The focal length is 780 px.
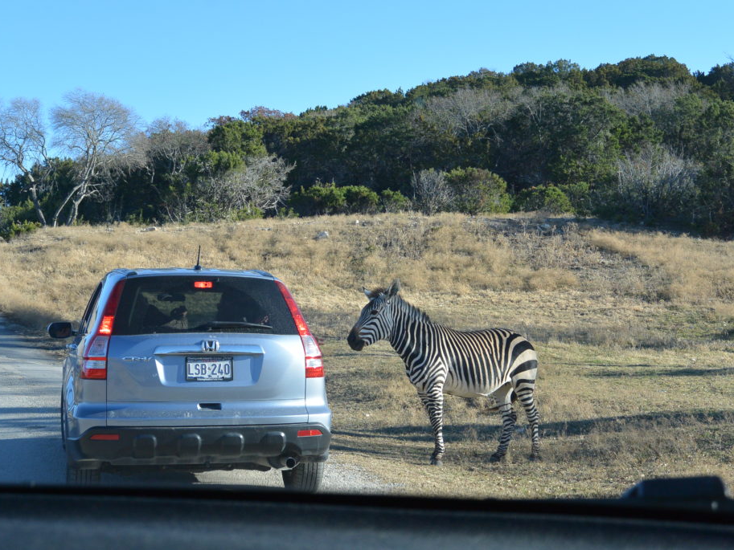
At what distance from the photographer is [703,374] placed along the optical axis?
14549mm

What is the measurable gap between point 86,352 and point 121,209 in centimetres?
5125

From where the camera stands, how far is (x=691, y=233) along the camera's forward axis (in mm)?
37008

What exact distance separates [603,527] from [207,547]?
128 centimetres

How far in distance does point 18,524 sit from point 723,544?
2.32 metres

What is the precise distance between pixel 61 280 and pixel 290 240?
11847 millimetres

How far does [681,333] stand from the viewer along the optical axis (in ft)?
71.8

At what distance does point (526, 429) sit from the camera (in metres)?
10.4

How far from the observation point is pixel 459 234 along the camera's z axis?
36241 millimetres

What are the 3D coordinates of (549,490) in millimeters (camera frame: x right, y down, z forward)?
(1666, 1974, 7144)

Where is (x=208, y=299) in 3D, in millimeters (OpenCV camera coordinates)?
(-1512, 238, 7503)

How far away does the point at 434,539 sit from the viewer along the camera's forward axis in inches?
99.3

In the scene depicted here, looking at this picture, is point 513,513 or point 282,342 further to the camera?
point 282,342

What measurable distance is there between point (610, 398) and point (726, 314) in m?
13.4

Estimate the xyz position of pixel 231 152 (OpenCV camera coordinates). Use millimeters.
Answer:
(-8604, -7787, 50055)

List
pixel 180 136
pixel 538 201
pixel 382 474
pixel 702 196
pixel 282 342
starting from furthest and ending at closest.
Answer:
pixel 180 136
pixel 538 201
pixel 702 196
pixel 382 474
pixel 282 342

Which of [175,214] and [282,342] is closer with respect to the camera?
[282,342]

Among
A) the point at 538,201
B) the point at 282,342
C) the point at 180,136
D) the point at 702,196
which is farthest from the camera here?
the point at 180,136

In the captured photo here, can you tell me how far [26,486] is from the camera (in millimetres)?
3166

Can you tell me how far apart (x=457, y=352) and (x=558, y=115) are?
43.9 metres

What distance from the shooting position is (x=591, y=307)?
26334 mm

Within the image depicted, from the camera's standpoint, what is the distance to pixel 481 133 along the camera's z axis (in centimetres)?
5386

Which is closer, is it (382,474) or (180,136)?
(382,474)
